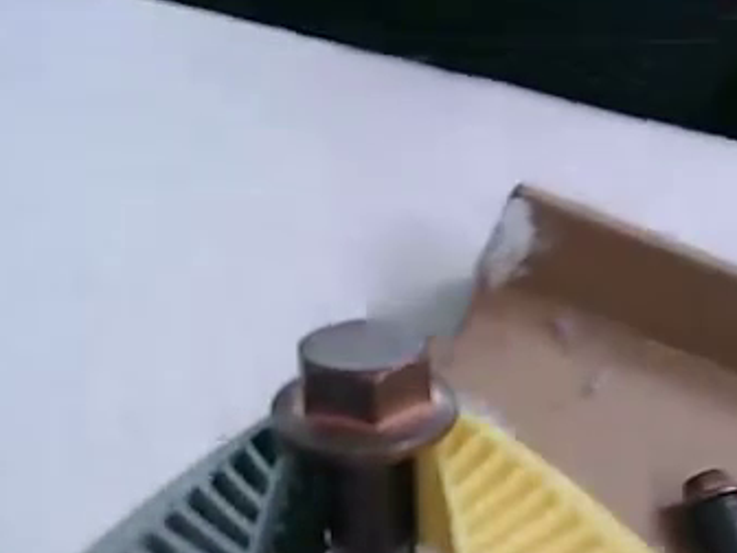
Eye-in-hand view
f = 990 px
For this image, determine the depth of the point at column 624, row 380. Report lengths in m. 0.313 metres
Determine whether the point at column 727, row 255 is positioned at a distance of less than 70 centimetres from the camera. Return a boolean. true
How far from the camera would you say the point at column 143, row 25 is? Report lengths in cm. 38.9 centimetres
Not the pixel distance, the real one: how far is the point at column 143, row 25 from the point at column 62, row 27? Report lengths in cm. 3.0 centimetres
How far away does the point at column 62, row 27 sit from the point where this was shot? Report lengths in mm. 378 millimetres
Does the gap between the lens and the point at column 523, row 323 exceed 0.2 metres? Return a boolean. true
